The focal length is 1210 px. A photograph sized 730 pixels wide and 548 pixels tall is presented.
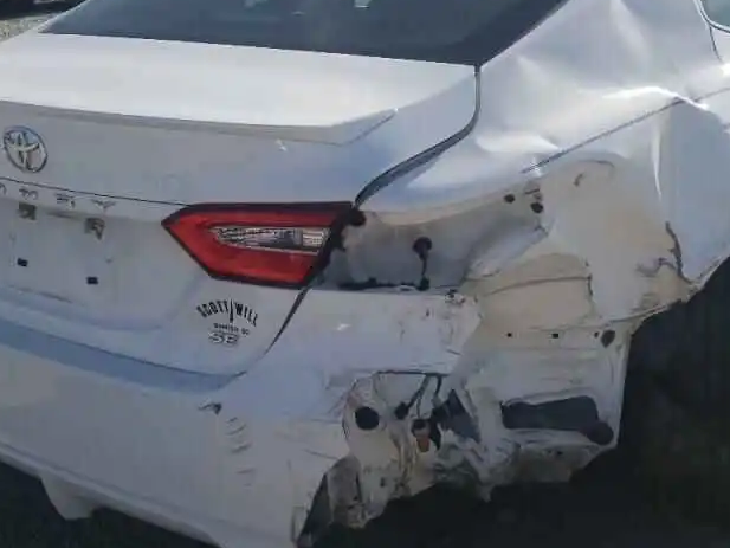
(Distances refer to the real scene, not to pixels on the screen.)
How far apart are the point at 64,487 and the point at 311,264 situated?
834 millimetres

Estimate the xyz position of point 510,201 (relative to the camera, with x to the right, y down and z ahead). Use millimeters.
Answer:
(277, -138, 2289)

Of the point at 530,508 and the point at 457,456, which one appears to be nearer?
the point at 457,456

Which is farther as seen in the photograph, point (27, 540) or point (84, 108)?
point (27, 540)

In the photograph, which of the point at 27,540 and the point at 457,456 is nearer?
the point at 457,456

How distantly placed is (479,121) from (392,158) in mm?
224

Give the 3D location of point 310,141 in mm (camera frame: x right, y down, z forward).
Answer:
(-101, -247, 2243)

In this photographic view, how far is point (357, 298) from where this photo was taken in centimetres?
222

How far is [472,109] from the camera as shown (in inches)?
92.7

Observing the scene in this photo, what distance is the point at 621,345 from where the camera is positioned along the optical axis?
2.54 m

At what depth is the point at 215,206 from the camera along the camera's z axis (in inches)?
90.0

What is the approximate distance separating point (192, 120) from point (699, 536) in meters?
1.67

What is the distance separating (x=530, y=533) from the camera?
3.14 metres

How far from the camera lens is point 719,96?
9.06 ft

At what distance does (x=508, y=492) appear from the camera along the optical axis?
331cm

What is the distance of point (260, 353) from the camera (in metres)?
2.30

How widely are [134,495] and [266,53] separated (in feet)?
3.31

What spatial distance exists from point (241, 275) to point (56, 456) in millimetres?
649

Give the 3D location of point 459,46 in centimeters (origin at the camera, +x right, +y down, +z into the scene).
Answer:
(20, -49, 257)

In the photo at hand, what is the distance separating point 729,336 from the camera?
2.69m

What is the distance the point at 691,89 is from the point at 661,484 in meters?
0.93
